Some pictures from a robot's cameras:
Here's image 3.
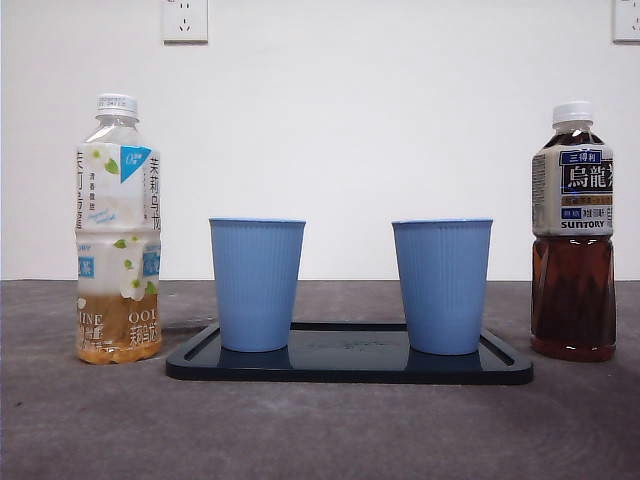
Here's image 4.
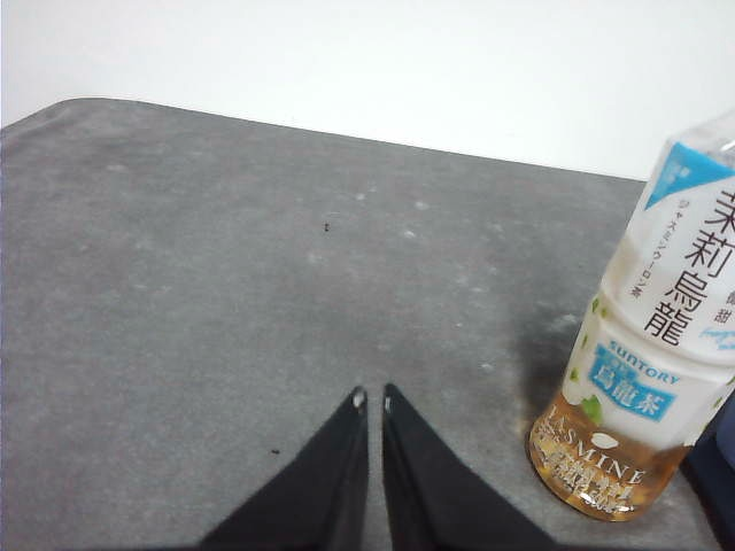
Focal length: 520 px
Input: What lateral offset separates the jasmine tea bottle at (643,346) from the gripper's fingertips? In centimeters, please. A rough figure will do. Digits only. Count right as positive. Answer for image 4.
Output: +11
